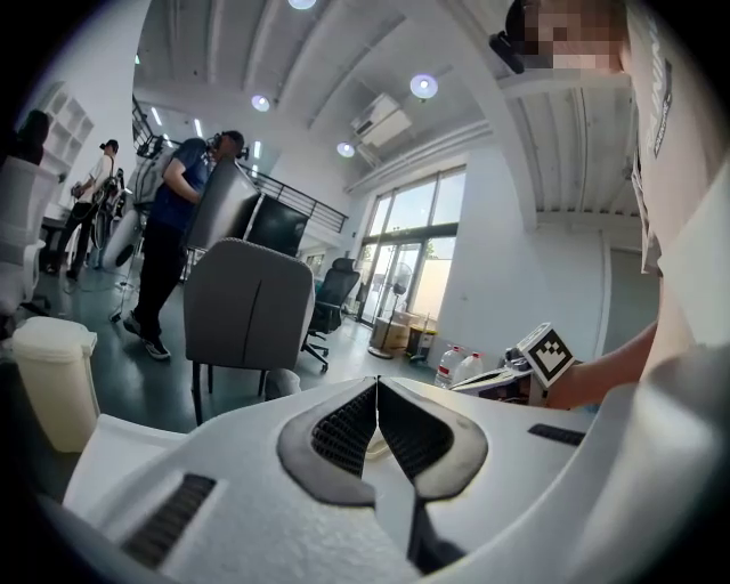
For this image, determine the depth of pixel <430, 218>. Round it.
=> It's 147 inches away.
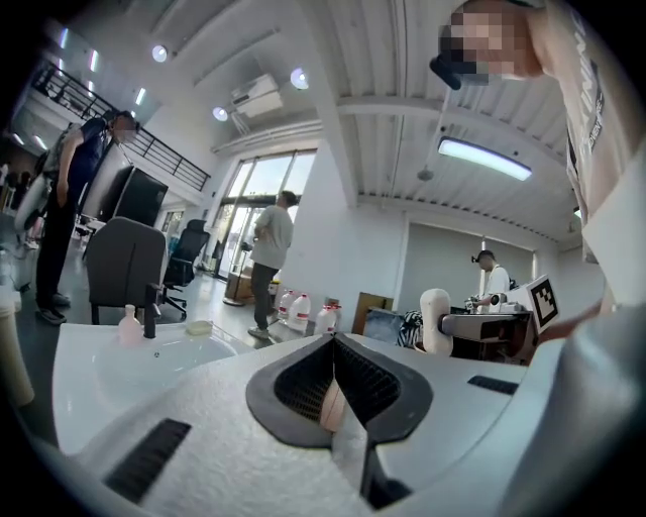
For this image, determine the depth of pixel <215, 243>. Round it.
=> It's 161 inches away.
